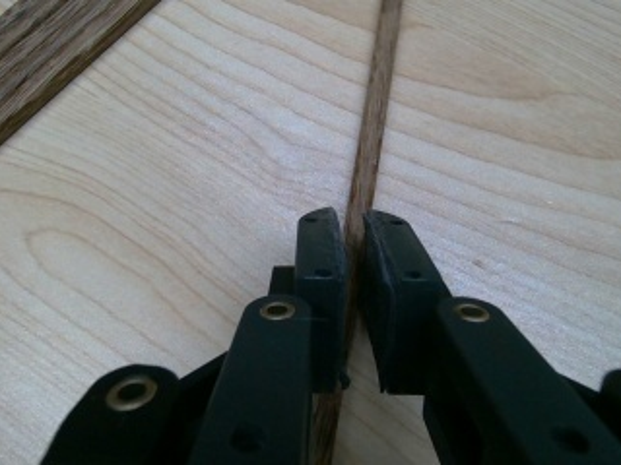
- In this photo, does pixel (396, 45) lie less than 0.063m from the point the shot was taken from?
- No.
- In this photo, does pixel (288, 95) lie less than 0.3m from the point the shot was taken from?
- Yes.
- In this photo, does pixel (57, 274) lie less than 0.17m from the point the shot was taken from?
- Yes.
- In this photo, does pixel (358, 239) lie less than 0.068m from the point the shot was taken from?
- No.
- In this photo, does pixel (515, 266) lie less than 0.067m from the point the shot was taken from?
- No.
